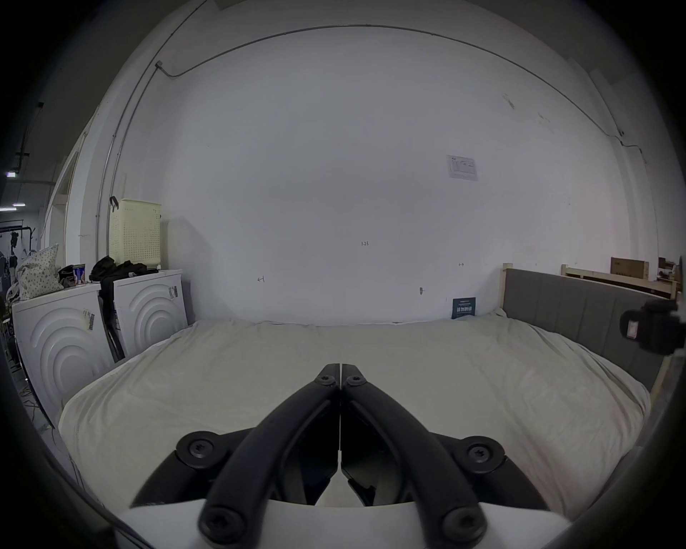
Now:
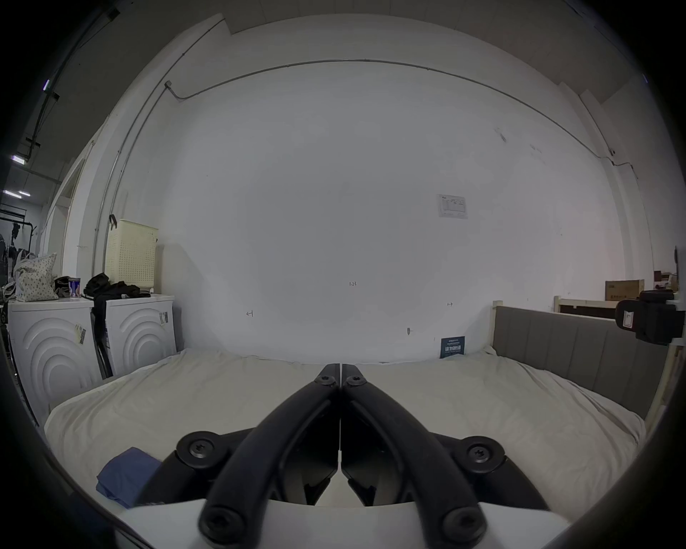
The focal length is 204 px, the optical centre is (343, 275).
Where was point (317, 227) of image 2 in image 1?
[327, 188]
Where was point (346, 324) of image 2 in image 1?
[359, 284]
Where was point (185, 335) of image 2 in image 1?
[195, 307]
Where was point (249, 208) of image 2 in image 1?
[255, 174]
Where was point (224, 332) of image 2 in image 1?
[236, 300]
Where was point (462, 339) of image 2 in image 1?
[473, 300]
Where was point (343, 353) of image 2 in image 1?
[357, 313]
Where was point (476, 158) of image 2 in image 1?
[484, 123]
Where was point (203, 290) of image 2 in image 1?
[212, 260]
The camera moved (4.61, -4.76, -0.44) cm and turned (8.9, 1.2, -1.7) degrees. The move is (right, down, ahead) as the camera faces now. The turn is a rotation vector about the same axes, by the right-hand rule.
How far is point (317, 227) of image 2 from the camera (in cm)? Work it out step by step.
Same point in image 1: (327, 188)
Lens distortion: small
With the camera's turn undone = (327, 188) rotated by (-8.9, -1.2, 1.7) degrees = (326, 223)
Shift in x = 326 - 317 = 9 px, too small to triangulate
Depth by eye: about 119.5 cm
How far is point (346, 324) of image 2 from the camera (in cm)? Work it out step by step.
Same point in image 1: (359, 284)
Lens distortion: small
With the camera's turn undone = (359, 284) rotated by (-8.9, -1.2, 1.7) degrees = (354, 317)
Shift in x = 354 - 346 = 8 px, too small to triangulate
Depth by eye: about 116.7 cm
